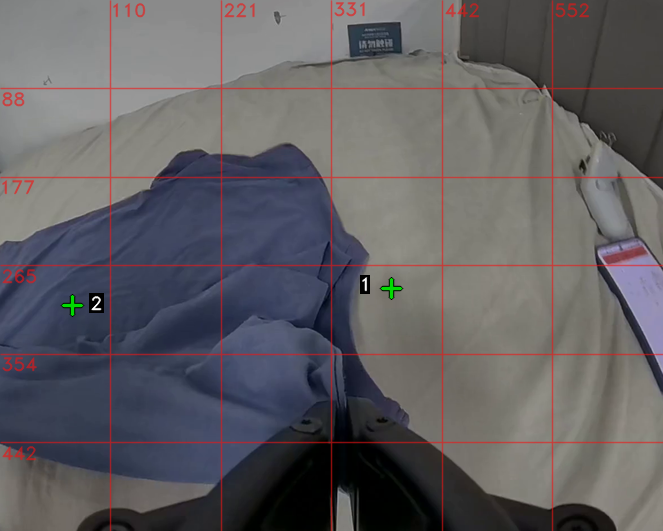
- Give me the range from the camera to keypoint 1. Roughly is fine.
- ~26 centimeters
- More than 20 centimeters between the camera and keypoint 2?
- Yes
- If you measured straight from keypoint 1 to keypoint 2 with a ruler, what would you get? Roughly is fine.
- ~34 centimeters
